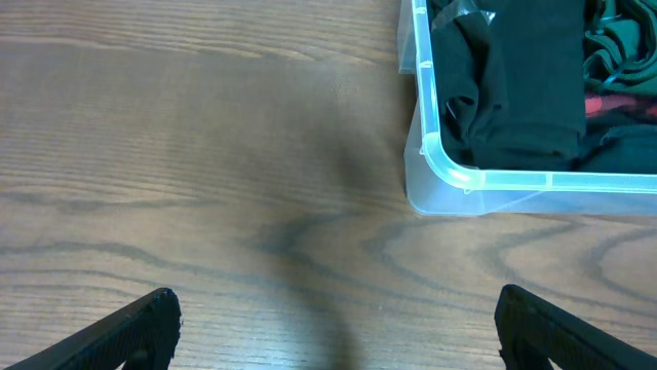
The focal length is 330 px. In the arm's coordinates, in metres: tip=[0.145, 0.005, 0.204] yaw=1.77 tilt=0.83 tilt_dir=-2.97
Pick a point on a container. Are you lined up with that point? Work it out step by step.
Container: pixel (585, 190)
Going straight down, the gripper lands at: (322, 312)
Offset right in the image ≈ 0.164 m
Offset up in the image ≈ 0.070 m
Image right, in the arm's axes = (cos(yaw), sin(yaw)) = (cos(1.77), sin(1.77)) = (-0.198, 0.980)
Image up, in the arm's axes = (-sin(yaw), cos(yaw)) = (-0.980, -0.198)
Move = offset right * image right + offset up * image up = 0.164 * (-0.198, 0.980) + 0.070 * (-0.980, -0.198) = (-0.101, 0.147) m
New position = tip + move = (0.145, 0.005) + (-0.101, 0.147) = (0.044, 0.152) m
Length of the move = sqrt((-0.101)^2 + 0.147^2) = 0.178 m
Lined up (within 0.02 m)? 0.178 >= 0.02, so no
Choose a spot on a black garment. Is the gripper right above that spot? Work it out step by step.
Black garment: pixel (507, 63)
Going straight down, the gripper lands at: (322, 312)
Offset right in the image ≈ 0.129 m
Offset up in the image ≈ 0.165 m
Image right, in the arm's axes = (cos(yaw), sin(yaw)) = (cos(1.77), sin(1.77)) = (-0.198, 0.980)
Image up, in the arm's axes = (-sin(yaw), cos(yaw)) = (-0.980, -0.198)
Move = offset right * image right + offset up * image up = 0.129 * (-0.198, 0.980) + 0.165 * (-0.980, -0.198) = (-0.187, 0.094) m
New position = tip + move = (0.145, 0.005) + (-0.187, 0.094) = (-0.042, 0.099) m
Length of the move = sqrt((-0.187)^2 + 0.094^2) = 0.209 m
Lined up (within 0.02 m)? 0.209 >= 0.02, so no
